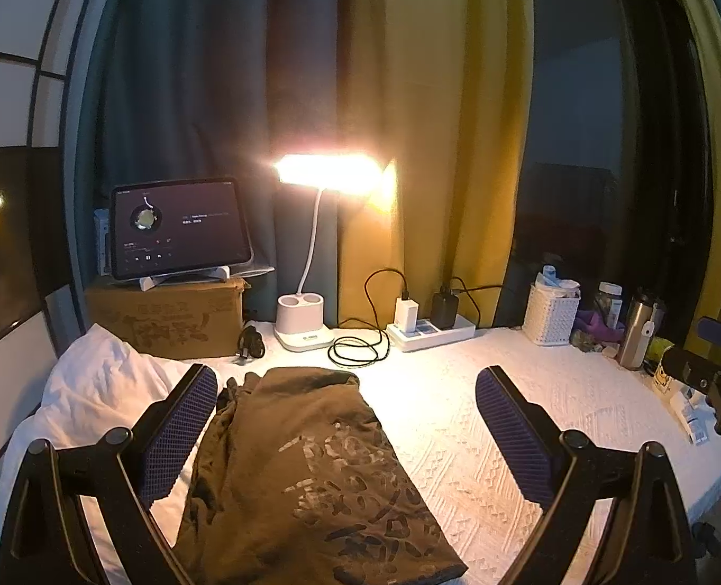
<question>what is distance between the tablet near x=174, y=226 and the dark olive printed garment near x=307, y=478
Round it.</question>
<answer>around 43 cm</answer>
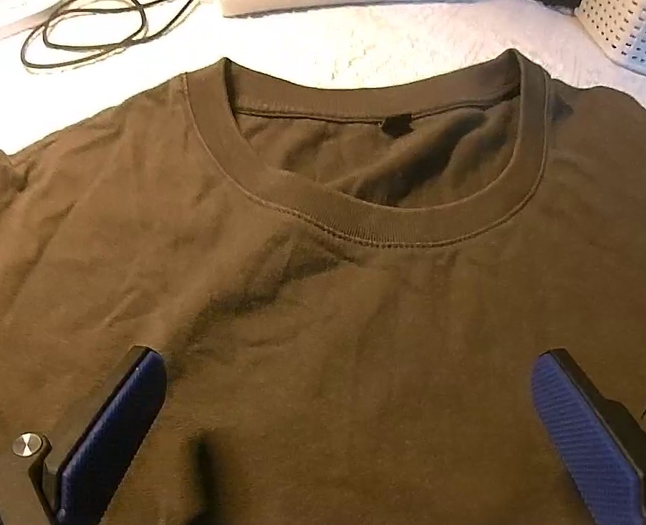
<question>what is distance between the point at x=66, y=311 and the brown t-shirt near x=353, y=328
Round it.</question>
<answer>around 10 cm</answer>
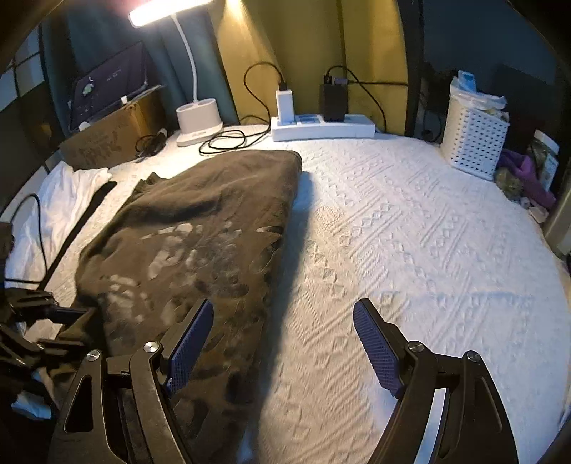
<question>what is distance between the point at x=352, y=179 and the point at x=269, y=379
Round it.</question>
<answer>around 24 cm</answer>
